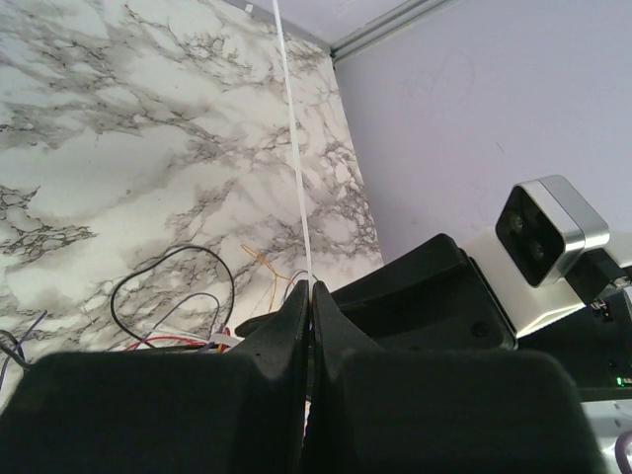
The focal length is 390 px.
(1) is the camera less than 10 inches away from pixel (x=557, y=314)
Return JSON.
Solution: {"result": true}
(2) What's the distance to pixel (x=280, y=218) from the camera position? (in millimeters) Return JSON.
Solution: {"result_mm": 564}
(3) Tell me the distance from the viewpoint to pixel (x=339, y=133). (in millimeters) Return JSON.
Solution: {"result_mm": 766}
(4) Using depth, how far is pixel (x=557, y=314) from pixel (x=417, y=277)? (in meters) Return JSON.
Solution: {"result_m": 0.068}
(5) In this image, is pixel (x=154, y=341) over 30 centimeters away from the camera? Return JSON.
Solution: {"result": true}
